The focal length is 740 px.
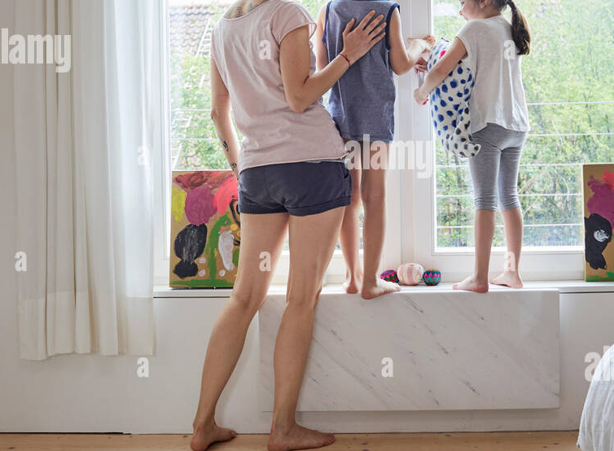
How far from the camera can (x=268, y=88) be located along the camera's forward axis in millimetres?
2351

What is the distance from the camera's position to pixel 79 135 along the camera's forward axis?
8.64 ft

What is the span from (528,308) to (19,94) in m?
1.89

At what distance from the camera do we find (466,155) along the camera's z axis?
100 inches

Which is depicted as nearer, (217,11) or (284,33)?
(284,33)

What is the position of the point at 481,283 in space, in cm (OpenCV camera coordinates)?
(60, 20, 249)

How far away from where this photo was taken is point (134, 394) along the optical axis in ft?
8.93

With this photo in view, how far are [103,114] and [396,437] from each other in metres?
1.49

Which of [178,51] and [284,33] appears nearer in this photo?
[284,33]

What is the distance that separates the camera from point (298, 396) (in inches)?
98.8

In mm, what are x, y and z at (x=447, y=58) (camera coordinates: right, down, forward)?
(482, -575, 2491)

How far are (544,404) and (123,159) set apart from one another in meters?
1.67

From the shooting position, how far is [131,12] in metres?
2.64

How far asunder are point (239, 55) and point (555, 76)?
118 centimetres

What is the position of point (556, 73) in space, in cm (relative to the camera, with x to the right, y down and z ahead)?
(93, -57, 267)

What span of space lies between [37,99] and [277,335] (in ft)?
3.82

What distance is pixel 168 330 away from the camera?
2.70 meters

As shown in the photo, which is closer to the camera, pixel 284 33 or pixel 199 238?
pixel 284 33

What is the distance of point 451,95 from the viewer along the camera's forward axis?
252 cm

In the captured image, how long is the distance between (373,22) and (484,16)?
44 cm

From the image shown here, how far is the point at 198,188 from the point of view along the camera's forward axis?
8.98 feet
